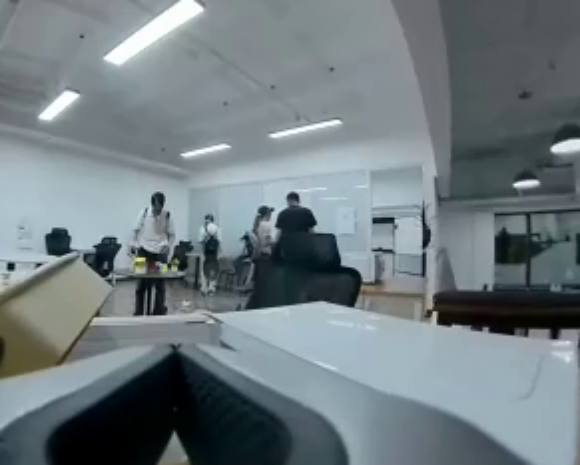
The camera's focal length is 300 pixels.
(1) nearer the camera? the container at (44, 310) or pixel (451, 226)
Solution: the container at (44, 310)
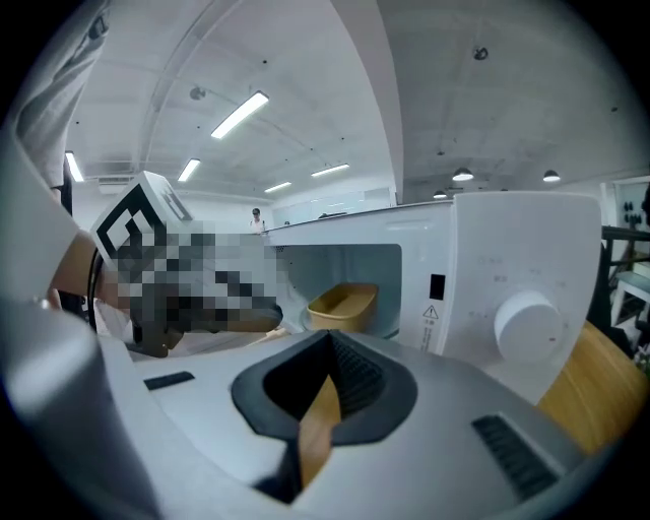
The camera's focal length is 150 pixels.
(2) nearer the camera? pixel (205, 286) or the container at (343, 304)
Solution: pixel (205, 286)
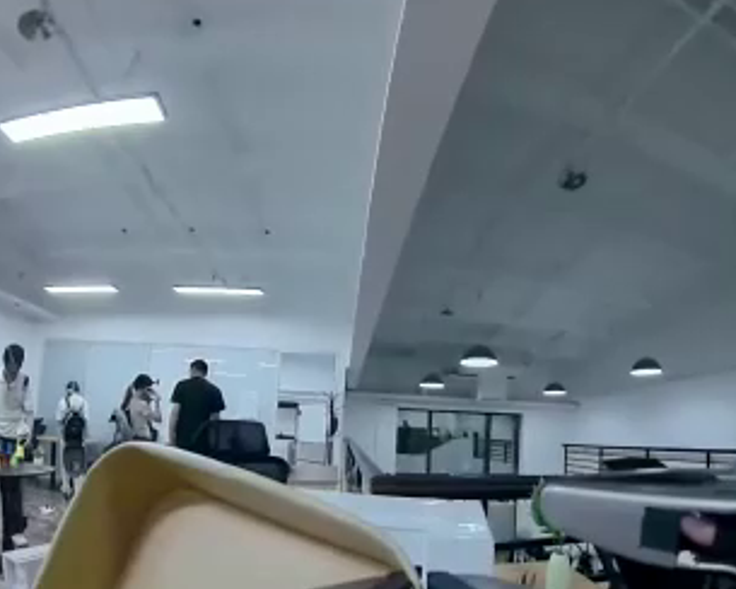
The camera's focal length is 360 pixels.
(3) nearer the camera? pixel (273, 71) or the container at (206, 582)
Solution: the container at (206, 582)
